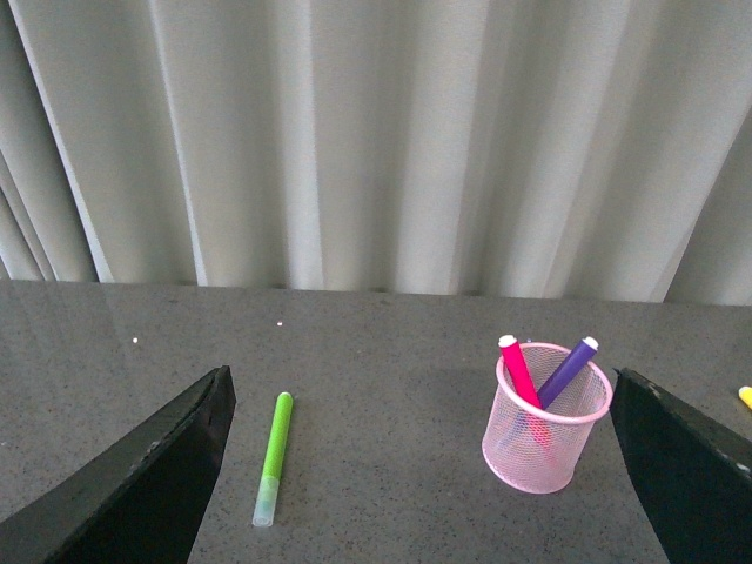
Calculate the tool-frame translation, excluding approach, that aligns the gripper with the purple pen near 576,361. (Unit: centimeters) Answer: right 14.4 cm, down 15.6 cm
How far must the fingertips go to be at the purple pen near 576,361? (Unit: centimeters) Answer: 29.3 cm
